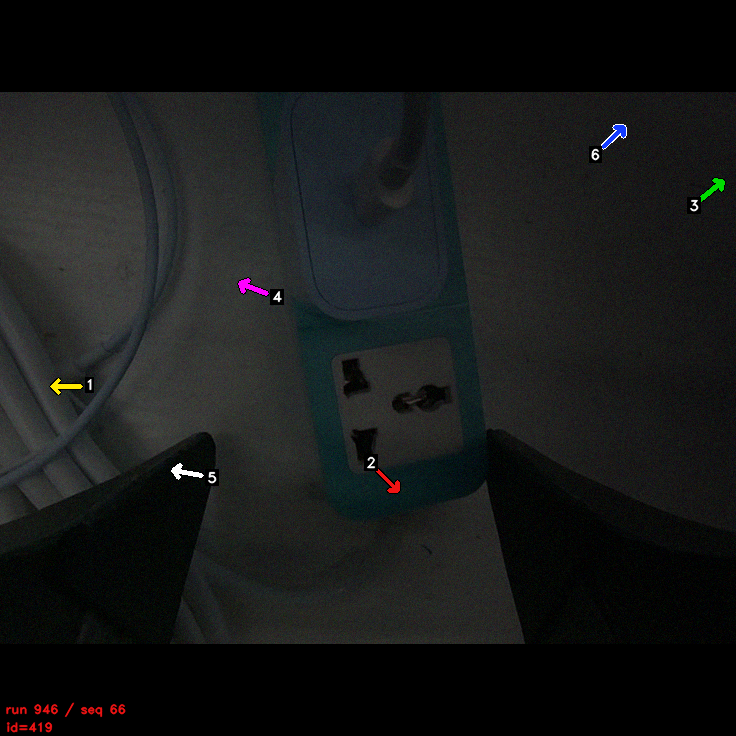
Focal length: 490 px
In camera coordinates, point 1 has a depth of 142 mm.
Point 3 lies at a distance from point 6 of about 46 mm.
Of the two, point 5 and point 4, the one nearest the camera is point 5.
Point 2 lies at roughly 135 mm from the camera.
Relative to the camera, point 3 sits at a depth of 178 mm.
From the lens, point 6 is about 170 mm away.
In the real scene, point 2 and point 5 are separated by 59 mm, point to point.
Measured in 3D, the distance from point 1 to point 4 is 62 mm.
